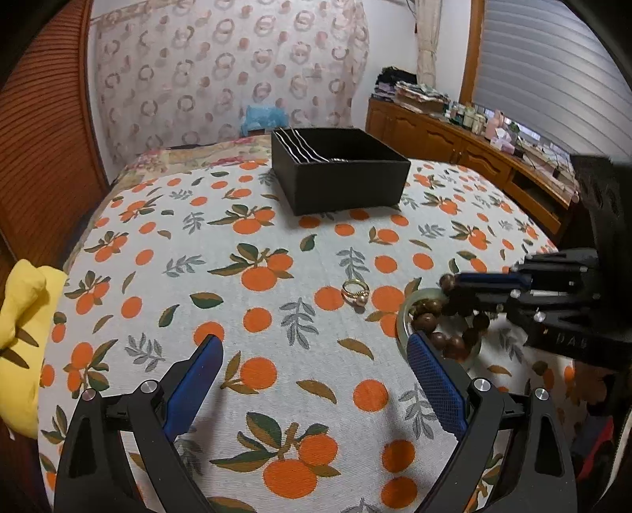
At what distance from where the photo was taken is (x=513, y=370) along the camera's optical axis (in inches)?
5.24

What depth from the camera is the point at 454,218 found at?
26.7cm

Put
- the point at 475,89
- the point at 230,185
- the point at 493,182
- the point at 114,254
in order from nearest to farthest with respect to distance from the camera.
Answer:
1. the point at 114,254
2. the point at 230,185
3. the point at 493,182
4. the point at 475,89

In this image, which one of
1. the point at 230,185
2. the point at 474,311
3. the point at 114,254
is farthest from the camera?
the point at 230,185

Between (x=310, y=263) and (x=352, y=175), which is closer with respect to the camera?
(x=310, y=263)

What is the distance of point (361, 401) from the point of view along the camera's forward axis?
12.4 centimetres

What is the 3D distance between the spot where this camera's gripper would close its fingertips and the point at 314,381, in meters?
0.031

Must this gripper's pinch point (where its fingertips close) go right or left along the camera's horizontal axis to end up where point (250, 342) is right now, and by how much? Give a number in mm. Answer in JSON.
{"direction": "left", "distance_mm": 41}

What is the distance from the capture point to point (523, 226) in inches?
11.35

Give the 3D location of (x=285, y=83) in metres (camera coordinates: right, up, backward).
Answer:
(-0.254, 1.542, -1.581)

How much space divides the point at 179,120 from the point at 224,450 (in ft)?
7.109

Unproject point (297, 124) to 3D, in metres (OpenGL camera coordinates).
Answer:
(-0.160, 1.258, -1.858)

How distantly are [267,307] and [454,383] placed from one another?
4.98 inches

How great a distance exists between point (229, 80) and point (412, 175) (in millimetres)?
1914

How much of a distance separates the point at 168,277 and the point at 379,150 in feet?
0.903

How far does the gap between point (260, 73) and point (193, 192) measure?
6.319 feet

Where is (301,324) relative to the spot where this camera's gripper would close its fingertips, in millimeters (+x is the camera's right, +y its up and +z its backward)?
(-9, -2, -27)

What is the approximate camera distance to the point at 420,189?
12.17 inches

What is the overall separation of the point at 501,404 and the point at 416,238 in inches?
7.76

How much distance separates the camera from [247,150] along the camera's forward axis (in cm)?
113.2

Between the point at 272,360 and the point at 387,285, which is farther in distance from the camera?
the point at 387,285

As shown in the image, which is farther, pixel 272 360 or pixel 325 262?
pixel 325 262

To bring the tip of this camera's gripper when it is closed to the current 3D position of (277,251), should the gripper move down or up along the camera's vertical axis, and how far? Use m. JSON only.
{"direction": "up", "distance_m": 0.049}

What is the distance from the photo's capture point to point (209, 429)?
10.4 centimetres

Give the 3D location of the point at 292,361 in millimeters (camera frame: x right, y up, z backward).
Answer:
(-14, -56, -139)

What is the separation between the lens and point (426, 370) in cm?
9.0

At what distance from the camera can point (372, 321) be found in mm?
163
